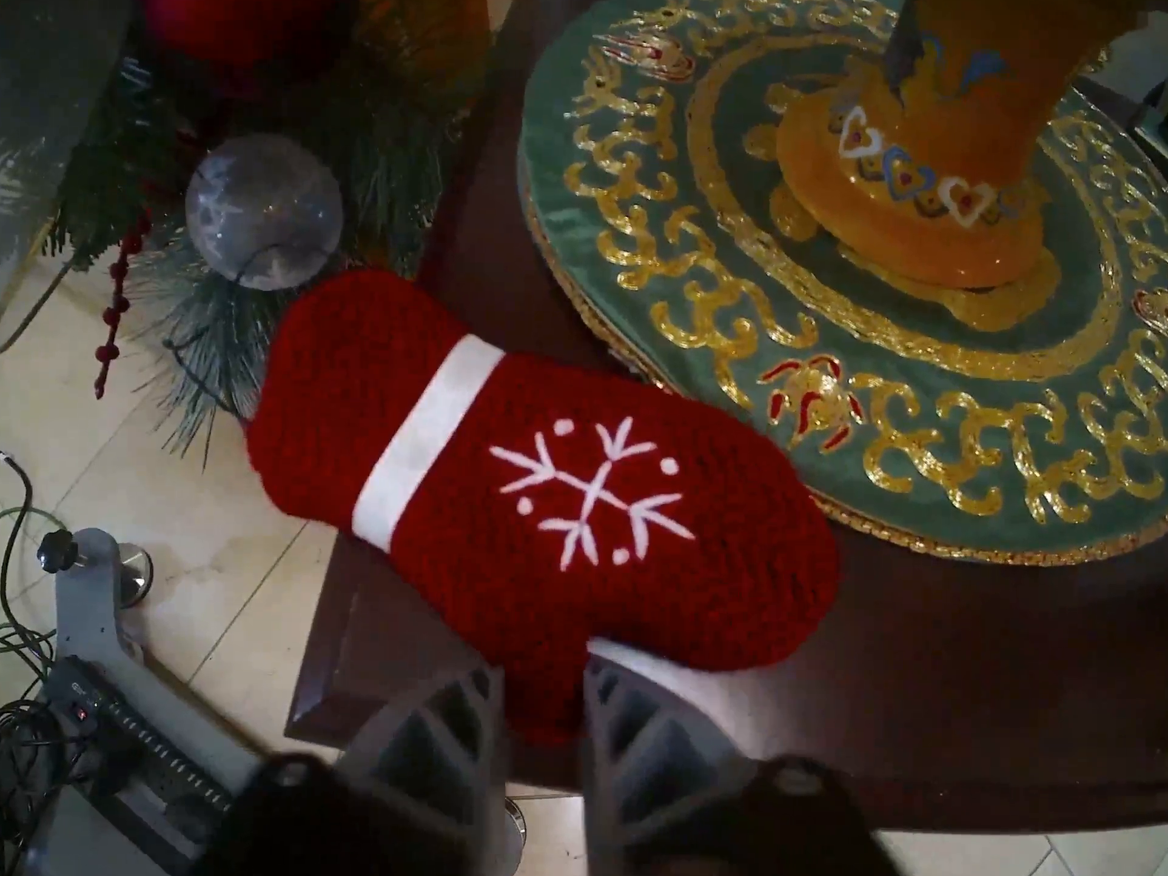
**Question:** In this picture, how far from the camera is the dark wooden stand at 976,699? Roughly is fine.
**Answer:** 12 centimeters

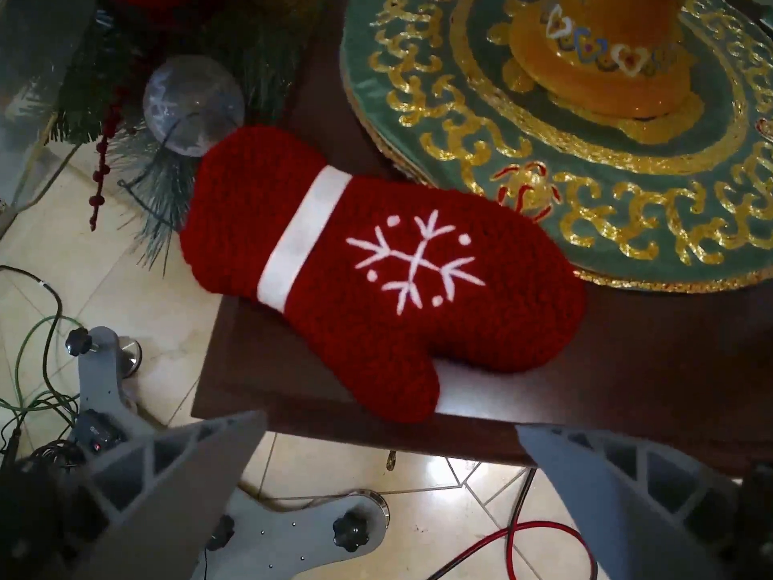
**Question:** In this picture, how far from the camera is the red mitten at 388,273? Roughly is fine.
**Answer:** 11 centimeters

